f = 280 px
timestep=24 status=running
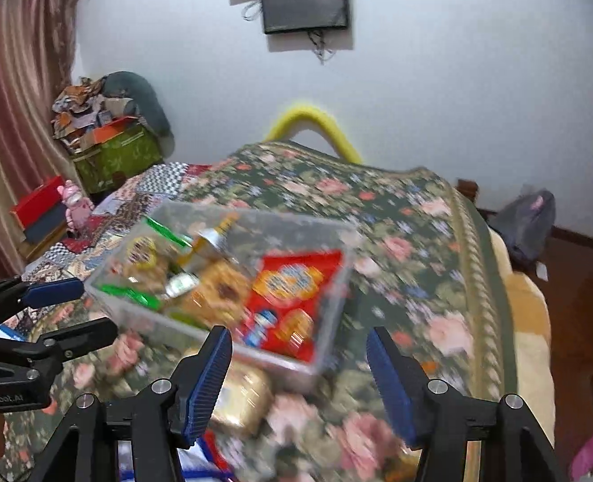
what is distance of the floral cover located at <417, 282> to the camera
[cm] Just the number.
32.0

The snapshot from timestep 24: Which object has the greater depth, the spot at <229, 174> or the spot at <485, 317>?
spot at <229, 174>

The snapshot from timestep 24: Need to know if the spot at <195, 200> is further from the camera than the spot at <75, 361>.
yes

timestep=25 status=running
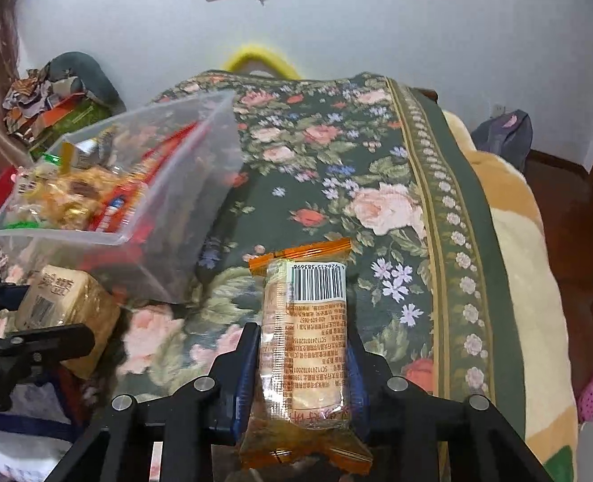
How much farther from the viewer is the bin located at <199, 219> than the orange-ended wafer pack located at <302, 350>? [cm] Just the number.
8.3

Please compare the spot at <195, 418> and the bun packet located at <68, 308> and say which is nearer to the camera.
spot at <195, 418>

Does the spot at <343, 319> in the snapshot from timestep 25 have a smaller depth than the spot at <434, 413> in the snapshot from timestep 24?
no

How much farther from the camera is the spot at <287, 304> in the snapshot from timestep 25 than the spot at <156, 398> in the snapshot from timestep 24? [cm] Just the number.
4.8

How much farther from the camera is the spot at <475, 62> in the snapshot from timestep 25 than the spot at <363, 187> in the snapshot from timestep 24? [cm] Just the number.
36.2

